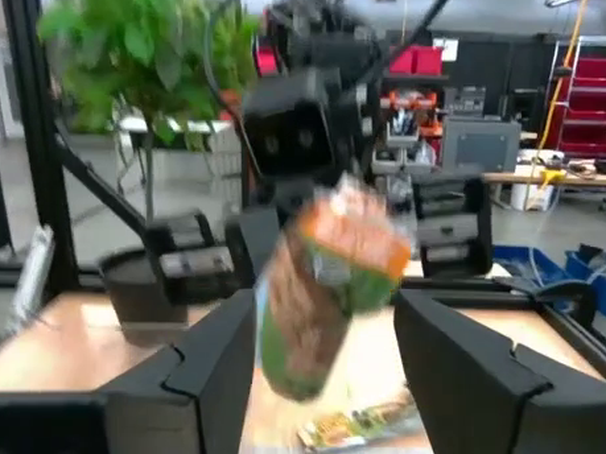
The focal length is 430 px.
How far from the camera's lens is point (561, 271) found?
2.430 m

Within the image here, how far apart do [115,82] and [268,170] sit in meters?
0.244

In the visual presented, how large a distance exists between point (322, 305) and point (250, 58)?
369mm

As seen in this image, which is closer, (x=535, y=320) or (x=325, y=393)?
(x=325, y=393)

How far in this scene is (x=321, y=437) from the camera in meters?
0.382

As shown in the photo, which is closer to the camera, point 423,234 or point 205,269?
point 423,234

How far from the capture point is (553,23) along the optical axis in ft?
13.597

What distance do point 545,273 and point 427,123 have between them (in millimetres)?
1103

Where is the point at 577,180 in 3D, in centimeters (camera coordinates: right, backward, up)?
(130.8, -208.7, 22.3)

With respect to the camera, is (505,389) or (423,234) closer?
(505,389)

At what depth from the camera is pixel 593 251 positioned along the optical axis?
2.679m

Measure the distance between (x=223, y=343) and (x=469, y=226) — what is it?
0.540 feet

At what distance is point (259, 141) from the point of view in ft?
0.720

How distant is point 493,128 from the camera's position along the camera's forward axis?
6.800 feet

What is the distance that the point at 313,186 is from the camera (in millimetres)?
226

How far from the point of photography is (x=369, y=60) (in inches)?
10.43

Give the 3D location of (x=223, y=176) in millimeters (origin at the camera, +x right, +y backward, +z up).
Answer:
(-528, -2828, 336)

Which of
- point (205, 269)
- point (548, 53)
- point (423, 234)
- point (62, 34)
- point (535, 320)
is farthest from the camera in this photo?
point (548, 53)

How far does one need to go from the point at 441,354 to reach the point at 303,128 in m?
0.154

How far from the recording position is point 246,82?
43.6 centimetres

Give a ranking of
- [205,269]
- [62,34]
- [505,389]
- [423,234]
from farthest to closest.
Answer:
[62,34] → [205,269] → [423,234] → [505,389]

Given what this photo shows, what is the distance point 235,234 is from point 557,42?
4.874 meters

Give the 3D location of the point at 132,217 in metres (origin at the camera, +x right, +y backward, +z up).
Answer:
(-0.247, -0.609, 0.014)
